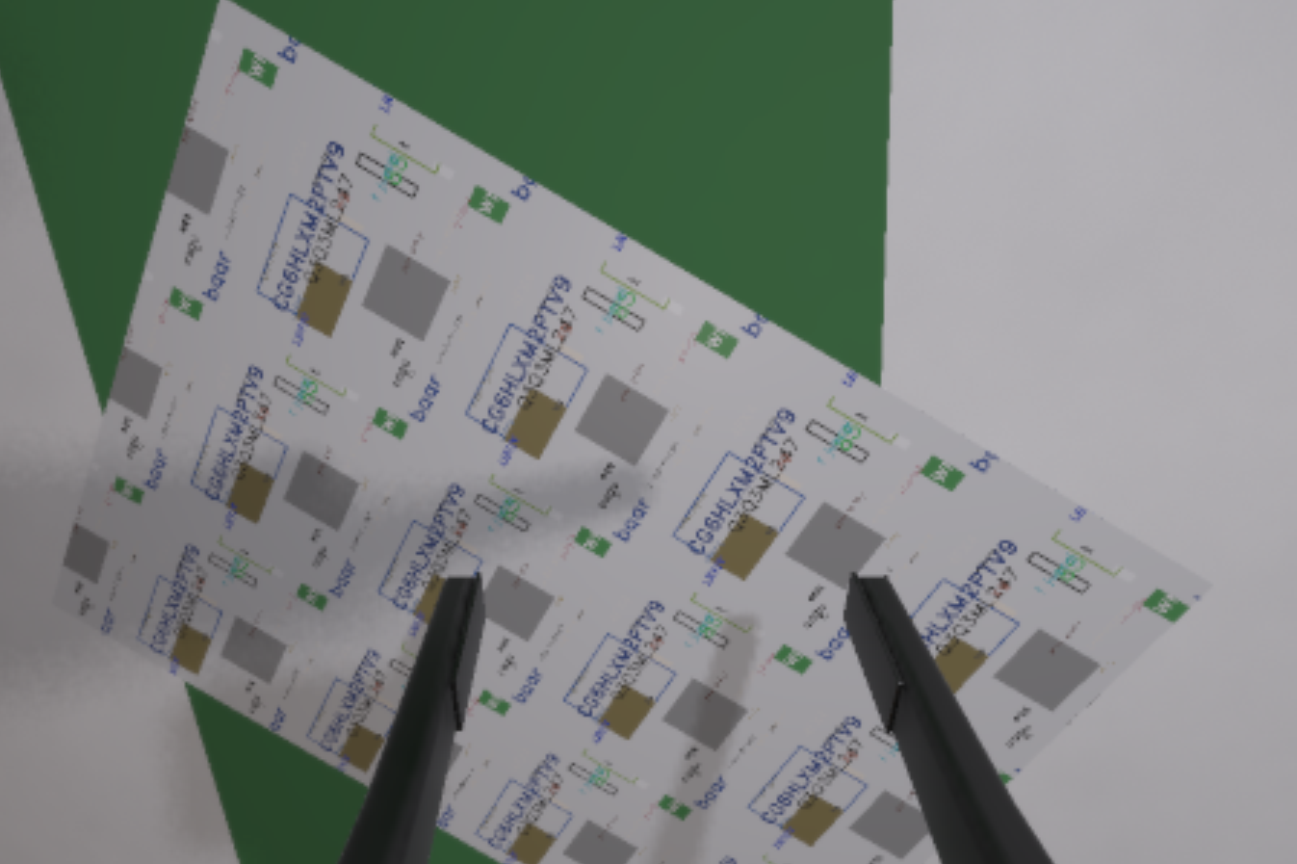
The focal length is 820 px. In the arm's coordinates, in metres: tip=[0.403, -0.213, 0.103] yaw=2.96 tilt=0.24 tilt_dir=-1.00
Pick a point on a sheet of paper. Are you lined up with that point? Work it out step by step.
Sheet of paper: at (605, 504)
Spot straight below the gripper: (690, 482)
Error right in the picture ≈ -0.024 m
Error up in the picture ≈ -0.008 m
Picture right, in the arm's axes = (cos(yaw), sin(yaw)) = (cos(2.96), sin(2.96)) = (-0.984, 0.181)
Picture up, in the arm's axes = (-sin(yaw), cos(yaw)) = (-0.181, -0.984)
Move = error right × picture right + error up × picture up = -0.024 × (-0.984, 0.181) + (-0.008) × (-0.181, -0.984) = (0.025, 0.004) m
Goal = tip + move = (0.403, -0.213) + (0.025, 0.004) = (0.428, -0.209) m
Distance to move = √(0.025² + 0.004²) = 0.025 m
Lined up (within 0.02 m)? 0.025 ≥ 0.02, so no
